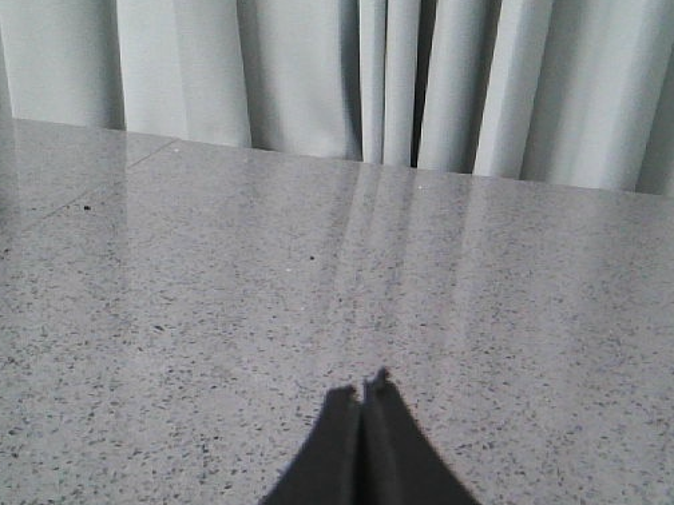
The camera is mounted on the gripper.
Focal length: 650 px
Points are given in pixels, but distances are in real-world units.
### What's the distance between point column 454, row 154 and point column 178, row 481?
roughly 19.4 inches

### Measure the straight-line distance from point column 625, row 286 to point column 127, row 144.
Around 18.3 inches, point to point.

### Does point column 391, row 71 lie farther from the camera than point column 499, row 279? Yes or no?
Yes.

